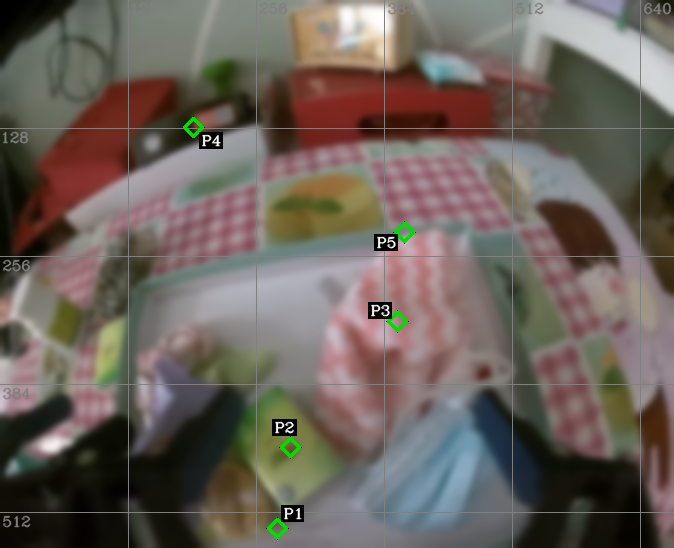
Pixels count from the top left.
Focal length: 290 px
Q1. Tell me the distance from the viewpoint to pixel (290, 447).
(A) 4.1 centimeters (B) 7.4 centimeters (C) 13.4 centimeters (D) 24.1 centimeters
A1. C

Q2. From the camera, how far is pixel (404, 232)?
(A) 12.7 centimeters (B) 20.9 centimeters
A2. B

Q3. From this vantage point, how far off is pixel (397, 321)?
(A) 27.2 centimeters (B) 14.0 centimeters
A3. B

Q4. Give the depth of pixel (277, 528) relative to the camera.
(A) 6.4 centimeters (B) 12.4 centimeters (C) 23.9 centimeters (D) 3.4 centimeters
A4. B

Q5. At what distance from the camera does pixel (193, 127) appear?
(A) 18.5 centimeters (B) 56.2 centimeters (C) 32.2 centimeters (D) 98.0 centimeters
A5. C

